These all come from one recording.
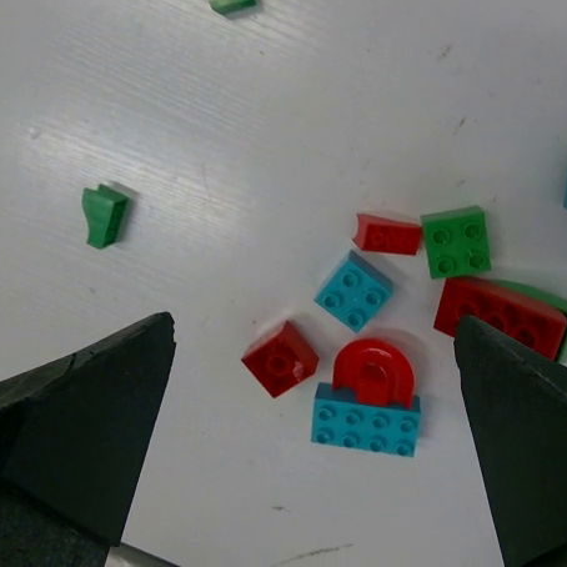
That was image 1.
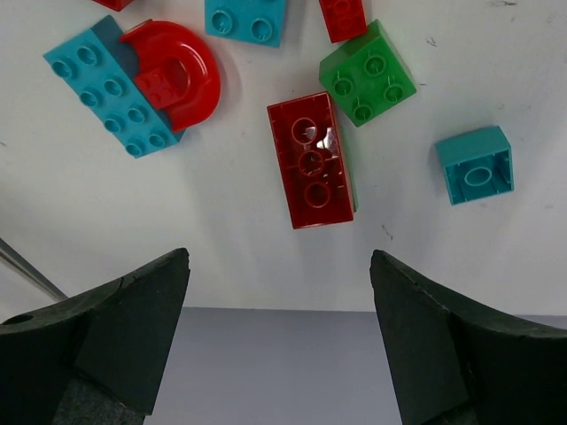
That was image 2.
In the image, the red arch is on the left.
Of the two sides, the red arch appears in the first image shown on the right.
